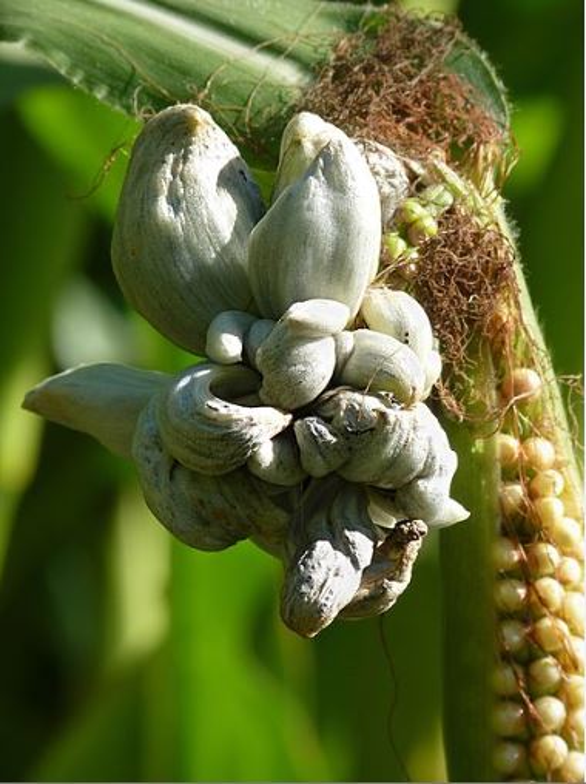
Prompt: Work out how far the white fungal tissue is from the camera's viewpoint.
Response: 52.2 cm

Prompt: the white fungal tissue how wide
Response: 9.0 cm

